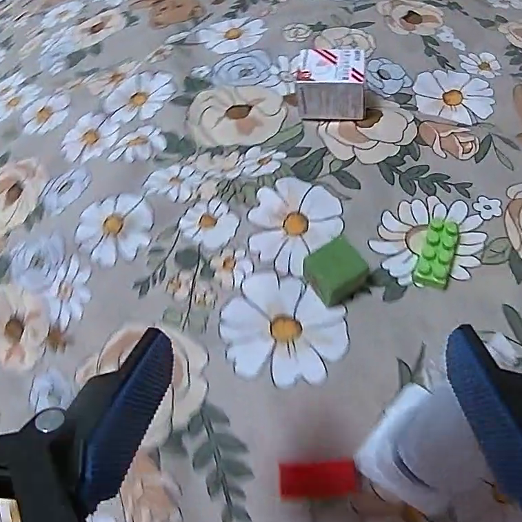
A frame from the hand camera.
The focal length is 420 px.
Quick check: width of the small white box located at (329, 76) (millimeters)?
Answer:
Probably around 54 millimeters.
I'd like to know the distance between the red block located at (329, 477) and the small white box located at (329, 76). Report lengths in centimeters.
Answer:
Estimated: 28.2 centimeters.
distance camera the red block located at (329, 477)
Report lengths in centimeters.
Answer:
About 19.3 centimeters from the camera.
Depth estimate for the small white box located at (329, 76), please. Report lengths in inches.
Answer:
Looks like 12.7 inches.
